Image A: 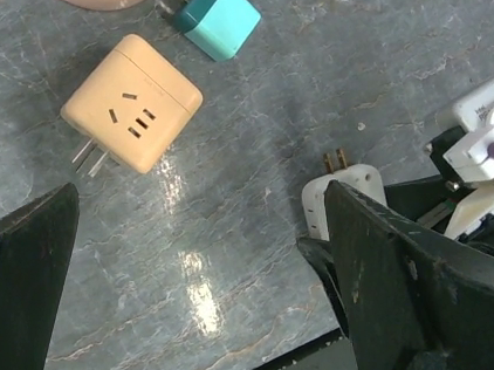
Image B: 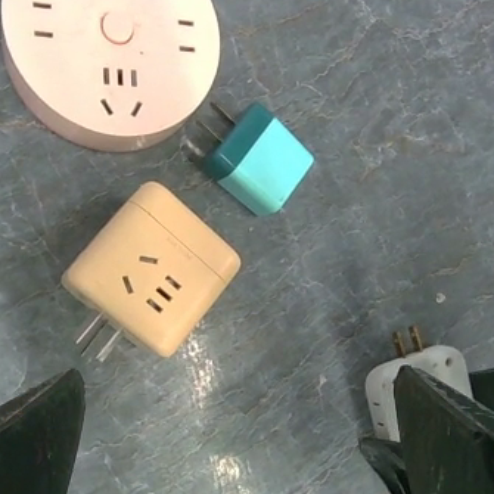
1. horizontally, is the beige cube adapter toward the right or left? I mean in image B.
Left
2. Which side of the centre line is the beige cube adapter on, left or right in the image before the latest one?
Left
